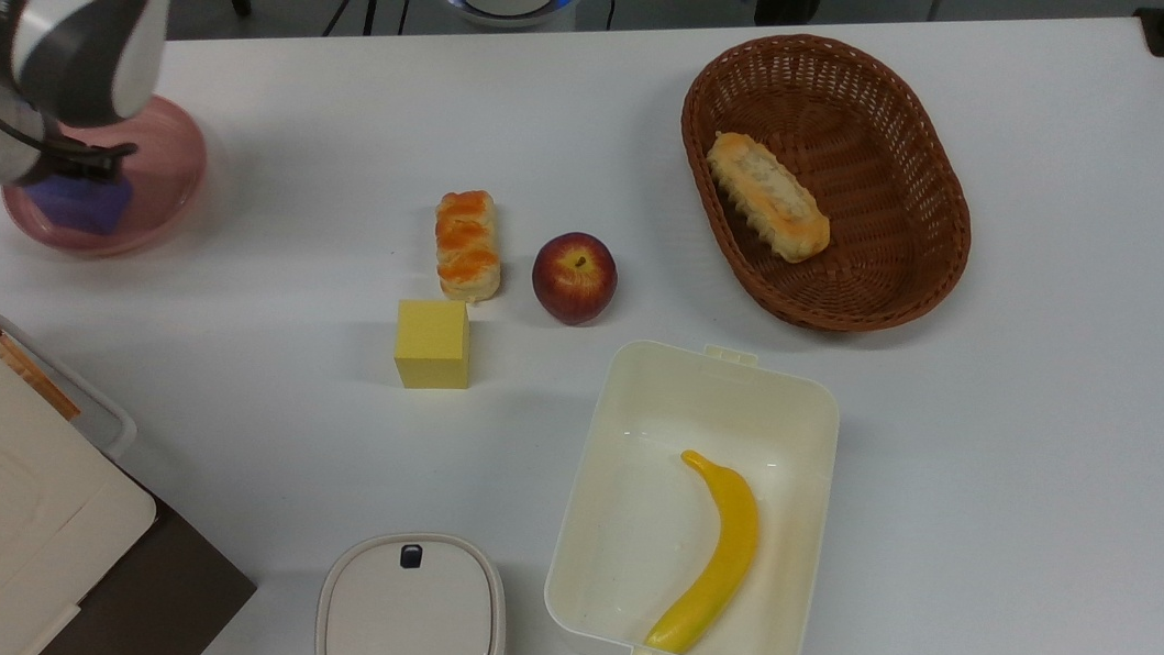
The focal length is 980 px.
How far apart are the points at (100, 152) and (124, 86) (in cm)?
22.3
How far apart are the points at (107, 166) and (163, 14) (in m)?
0.220
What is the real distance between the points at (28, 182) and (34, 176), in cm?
1.3
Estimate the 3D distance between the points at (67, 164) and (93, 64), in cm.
23.5
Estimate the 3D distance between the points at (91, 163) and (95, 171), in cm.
1.4
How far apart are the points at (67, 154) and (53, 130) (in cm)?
3.0
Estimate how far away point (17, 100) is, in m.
0.737
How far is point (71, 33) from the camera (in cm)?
63.5
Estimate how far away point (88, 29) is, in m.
0.636
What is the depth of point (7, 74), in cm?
65.3
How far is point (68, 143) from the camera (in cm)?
83.9
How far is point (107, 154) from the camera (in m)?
0.856
